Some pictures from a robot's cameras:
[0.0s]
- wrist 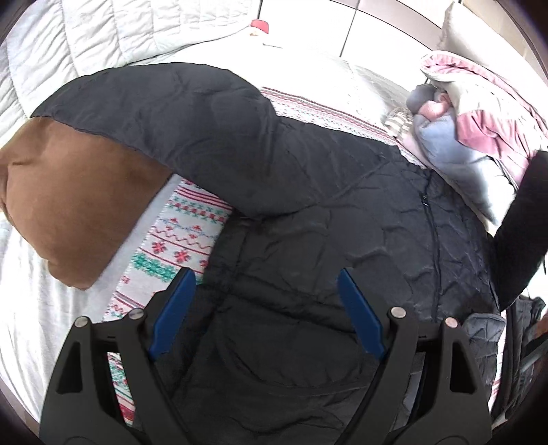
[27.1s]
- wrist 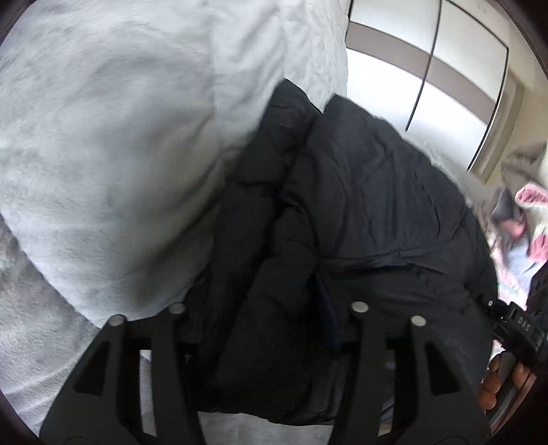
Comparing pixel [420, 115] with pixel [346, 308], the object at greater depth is pixel [420, 115].
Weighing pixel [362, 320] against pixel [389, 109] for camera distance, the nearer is pixel [362, 320].
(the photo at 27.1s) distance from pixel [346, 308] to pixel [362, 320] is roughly 10 mm
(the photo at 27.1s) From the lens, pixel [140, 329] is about 66 mm away.
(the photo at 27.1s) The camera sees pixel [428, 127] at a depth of 1495 mm.
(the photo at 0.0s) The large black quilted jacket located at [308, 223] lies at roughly 238 mm from the camera.
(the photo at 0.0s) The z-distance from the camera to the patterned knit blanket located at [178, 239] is 227 mm.
